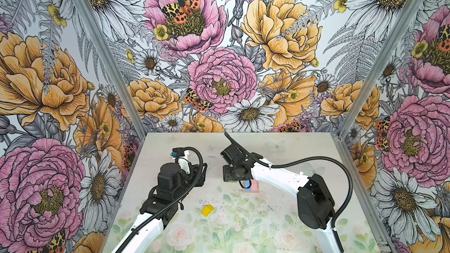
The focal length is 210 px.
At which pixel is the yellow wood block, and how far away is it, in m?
(208, 209), 0.919 m
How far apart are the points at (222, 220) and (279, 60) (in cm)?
75.5
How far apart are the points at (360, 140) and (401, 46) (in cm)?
45.3
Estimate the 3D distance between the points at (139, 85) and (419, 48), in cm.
116.7
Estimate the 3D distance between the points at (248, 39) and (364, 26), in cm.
46.8
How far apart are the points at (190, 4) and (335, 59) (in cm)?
65.2
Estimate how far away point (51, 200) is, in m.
0.64
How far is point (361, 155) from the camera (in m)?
1.11
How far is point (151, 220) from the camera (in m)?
0.51
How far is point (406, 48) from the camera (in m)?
0.81
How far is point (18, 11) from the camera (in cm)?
54.0
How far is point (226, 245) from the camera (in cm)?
83.7
